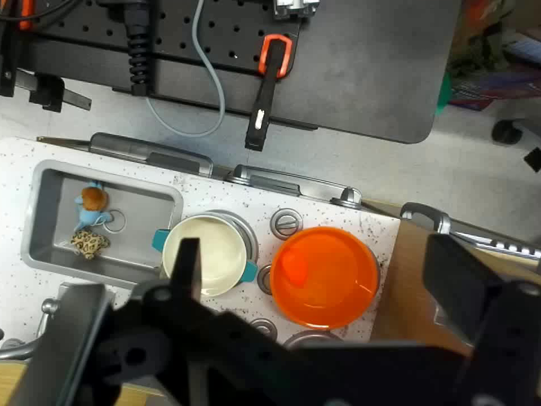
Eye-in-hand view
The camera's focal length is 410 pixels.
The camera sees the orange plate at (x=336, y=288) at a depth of 68.2cm.
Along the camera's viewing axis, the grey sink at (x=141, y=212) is 73.0cm out.
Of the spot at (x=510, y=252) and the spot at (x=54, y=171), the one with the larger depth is the spot at (x=54, y=171).
